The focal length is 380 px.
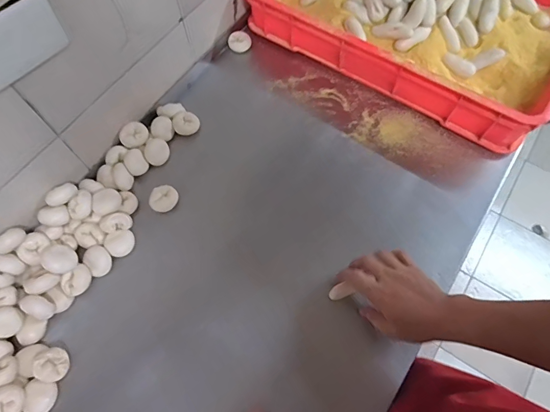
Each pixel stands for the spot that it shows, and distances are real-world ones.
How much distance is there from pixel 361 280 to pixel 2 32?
54.2 centimetres

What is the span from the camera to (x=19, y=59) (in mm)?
467

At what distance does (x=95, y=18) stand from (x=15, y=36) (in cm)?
12.2

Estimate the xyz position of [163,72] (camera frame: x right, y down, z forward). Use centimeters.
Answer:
(-20.7, -24.9, 70.2)

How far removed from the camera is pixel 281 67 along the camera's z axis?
80.1cm

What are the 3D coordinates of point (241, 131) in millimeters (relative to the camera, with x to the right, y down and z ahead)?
(-64, -143, 723)

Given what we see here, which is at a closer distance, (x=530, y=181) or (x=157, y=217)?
(x=157, y=217)

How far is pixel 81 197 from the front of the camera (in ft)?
2.064

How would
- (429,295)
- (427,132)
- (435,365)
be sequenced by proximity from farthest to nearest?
(427,132)
(435,365)
(429,295)

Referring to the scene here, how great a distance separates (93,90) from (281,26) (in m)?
0.392

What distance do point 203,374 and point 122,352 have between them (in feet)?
0.427

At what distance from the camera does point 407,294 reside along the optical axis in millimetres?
496

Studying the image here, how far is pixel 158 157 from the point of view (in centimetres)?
69.5

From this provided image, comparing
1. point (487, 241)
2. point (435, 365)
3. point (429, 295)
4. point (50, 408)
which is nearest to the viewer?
point (429, 295)

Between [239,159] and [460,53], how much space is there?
48.1cm

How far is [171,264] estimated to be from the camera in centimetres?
62.8

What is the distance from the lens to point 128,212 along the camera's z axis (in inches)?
25.50

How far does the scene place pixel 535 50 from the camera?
0.712 metres

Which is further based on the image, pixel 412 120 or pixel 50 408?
pixel 412 120

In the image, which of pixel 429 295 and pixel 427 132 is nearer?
pixel 429 295

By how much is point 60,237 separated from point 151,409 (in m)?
0.309

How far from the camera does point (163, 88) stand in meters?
0.730

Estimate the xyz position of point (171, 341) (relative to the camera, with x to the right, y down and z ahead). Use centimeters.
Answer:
(-16.2, 21.1, 59.0)
